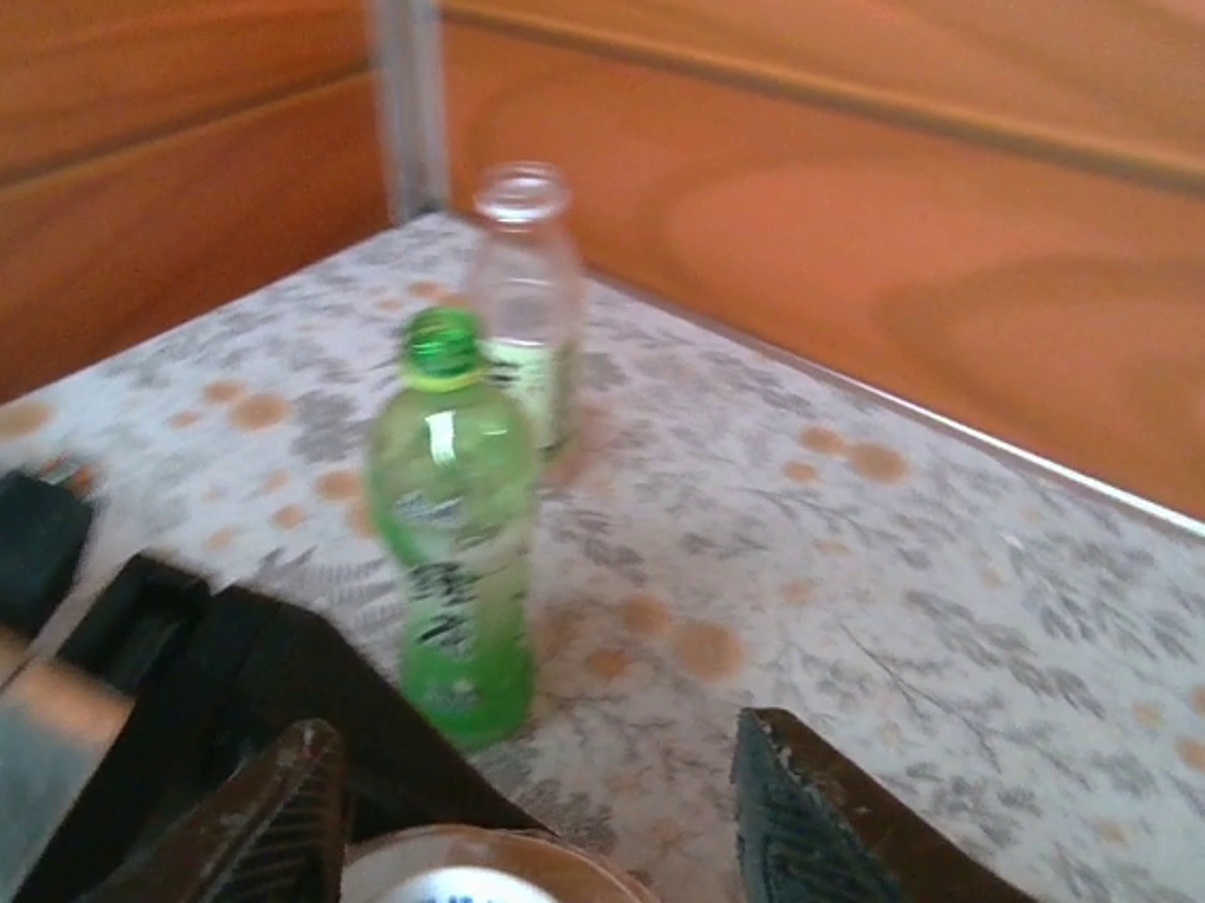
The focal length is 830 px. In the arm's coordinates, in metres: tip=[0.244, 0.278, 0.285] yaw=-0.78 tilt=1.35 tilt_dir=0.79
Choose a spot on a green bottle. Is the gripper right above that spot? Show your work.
Green bottle: pixel (450, 448)
Going straight down, the gripper lands at: (541, 878)
Offset right in the picture ≈ -0.029 m
Offset up in the picture ≈ 0.170 m
Picture right, in the arm's axes = (cos(yaw), sin(yaw)) = (cos(-0.78), sin(-0.78)) = (0.711, -0.703)
Picture up, in the arm's axes = (-sin(yaw), cos(yaw)) = (0.703, 0.711)
Move = offset right × picture right + offset up × picture up = -0.029 × (0.711, -0.703) + 0.170 × (0.703, 0.711) = (0.099, 0.141) m
Target = tip + move = (0.244, 0.278) + (0.099, 0.141) = (0.343, 0.419) m
Length of the move = √(0.099² + 0.141²) = 0.172 m
Lined up (within 0.02 m)? 0.172 ≥ 0.02, so no
